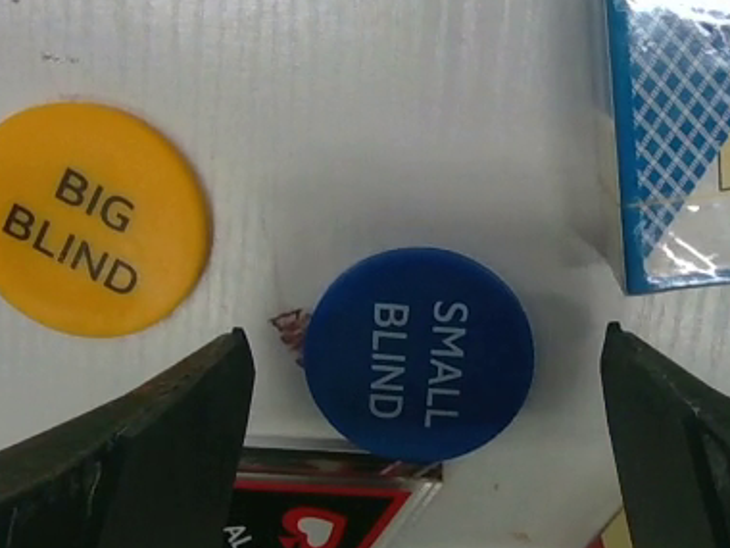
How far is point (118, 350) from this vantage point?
0.562ft

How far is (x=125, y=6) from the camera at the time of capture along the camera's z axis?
0.15m

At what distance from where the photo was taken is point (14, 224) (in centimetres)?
16.1

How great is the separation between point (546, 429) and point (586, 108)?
7.1 cm

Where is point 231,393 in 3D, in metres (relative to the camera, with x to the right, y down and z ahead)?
(-0.024, 0.022, 0.143)

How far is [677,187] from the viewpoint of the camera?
0.12 m

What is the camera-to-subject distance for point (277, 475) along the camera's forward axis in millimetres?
171

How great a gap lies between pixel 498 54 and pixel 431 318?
53mm

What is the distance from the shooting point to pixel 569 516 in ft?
0.56

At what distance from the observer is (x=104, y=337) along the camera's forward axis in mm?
167

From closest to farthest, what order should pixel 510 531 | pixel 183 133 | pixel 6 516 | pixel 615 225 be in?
1. pixel 6 516
2. pixel 615 225
3. pixel 183 133
4. pixel 510 531

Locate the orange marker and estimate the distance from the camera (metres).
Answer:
(85,220), 0.159 metres

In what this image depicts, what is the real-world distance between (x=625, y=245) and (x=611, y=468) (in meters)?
0.06

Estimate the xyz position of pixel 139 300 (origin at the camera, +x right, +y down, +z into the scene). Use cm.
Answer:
(-4.6, 0.5, 16.3)

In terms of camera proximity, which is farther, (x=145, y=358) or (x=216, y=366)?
(x=145, y=358)

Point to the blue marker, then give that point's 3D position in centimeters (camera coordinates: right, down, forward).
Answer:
(421,352), at (1.2, 1.6, 15.4)

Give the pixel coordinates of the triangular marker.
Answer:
(300, 547)

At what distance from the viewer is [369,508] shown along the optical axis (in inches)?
6.71

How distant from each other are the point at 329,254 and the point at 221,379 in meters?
0.04

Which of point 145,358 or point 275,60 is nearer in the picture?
point 275,60
